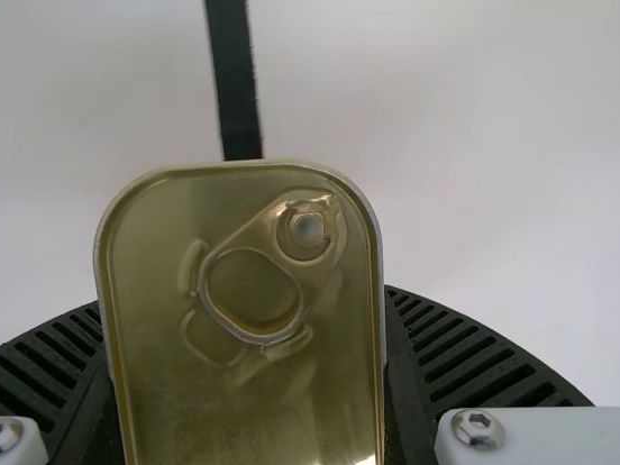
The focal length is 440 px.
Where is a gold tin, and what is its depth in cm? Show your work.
Pixel: (240, 289)
Edge pixels: (108, 350), (382, 348)
Size in the image = √((382 - 108)² + (350 - 348)²) = 274 px
Real size ≈ 5.3 cm
Depth = focal length × real size / size in the image = 440 × 5.3 / 274 = 8.5 cm
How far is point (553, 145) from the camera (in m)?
0.214
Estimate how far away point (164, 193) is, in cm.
8.2
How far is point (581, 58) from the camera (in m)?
0.213
